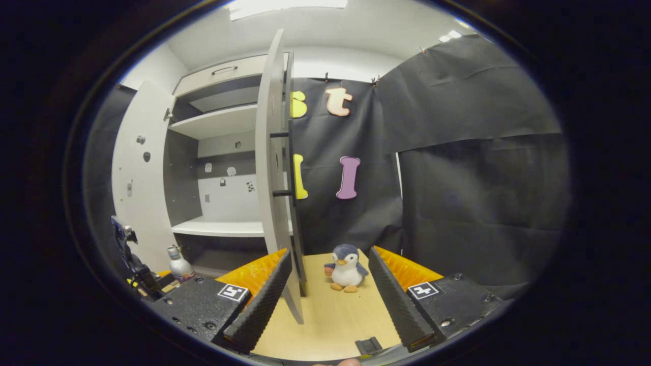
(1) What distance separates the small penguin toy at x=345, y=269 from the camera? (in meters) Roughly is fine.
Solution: 0.62 meters
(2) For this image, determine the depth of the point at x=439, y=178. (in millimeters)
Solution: 656 millimeters
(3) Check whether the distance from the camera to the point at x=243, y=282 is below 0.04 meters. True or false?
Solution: false
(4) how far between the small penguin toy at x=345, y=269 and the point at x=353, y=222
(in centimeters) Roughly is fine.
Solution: 51 centimeters
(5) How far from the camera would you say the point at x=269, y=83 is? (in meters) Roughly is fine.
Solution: 0.20 meters
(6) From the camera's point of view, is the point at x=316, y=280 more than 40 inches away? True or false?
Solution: false
